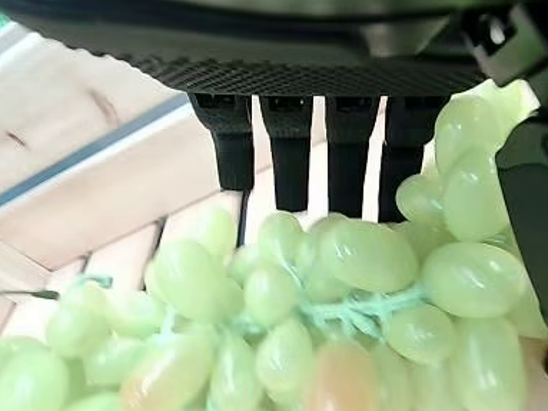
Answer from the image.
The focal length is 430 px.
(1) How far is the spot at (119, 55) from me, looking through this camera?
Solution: Roughly 6.8 cm from the viewpoint.
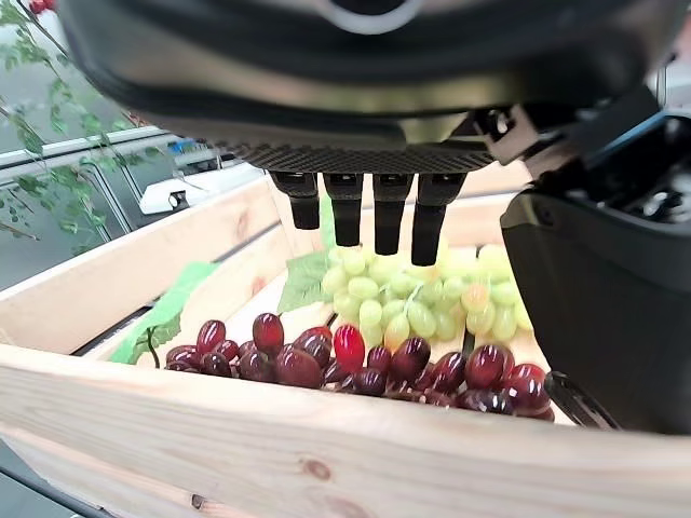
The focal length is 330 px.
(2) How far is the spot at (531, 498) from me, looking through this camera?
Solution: Roughly 6.2 cm from the viewpoint.
